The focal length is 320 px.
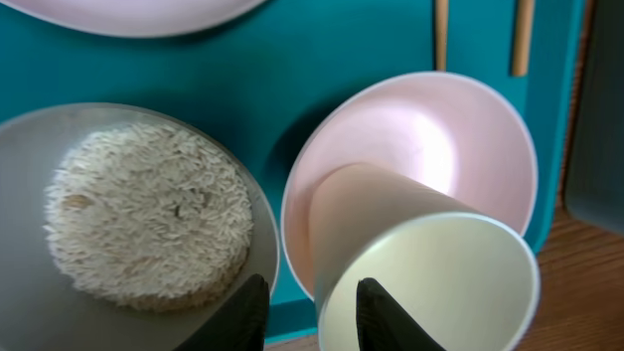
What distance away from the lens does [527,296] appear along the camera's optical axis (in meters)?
0.11

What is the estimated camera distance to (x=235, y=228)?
0.17 metres

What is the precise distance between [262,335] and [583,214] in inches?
8.94

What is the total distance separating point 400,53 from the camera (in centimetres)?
16.7

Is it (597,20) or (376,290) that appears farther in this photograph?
(597,20)

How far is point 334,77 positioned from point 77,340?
16.9 centimetres

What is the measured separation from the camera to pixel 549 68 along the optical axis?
178 millimetres

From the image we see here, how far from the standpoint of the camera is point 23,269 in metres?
0.14

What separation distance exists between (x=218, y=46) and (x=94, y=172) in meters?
0.08

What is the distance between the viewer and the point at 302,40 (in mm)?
157

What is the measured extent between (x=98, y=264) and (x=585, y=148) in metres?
0.29

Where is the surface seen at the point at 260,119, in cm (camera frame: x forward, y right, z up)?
(16.4, -2.6, 2.8)

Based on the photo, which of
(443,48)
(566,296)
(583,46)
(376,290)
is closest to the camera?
(376,290)

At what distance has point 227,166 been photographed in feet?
0.52

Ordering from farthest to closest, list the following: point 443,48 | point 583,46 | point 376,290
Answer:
1. point 583,46
2. point 443,48
3. point 376,290

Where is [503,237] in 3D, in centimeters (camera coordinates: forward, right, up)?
(11.0, 6.6, -2.1)

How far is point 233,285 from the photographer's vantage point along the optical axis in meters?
0.17

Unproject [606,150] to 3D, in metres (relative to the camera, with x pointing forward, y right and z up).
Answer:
(0.188, 0.174, 0.015)

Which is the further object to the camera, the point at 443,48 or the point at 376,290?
the point at 443,48

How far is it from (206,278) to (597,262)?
28.3cm

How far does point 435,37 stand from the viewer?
0.548 ft

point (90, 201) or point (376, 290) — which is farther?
point (90, 201)

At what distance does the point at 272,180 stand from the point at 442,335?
4.19 inches
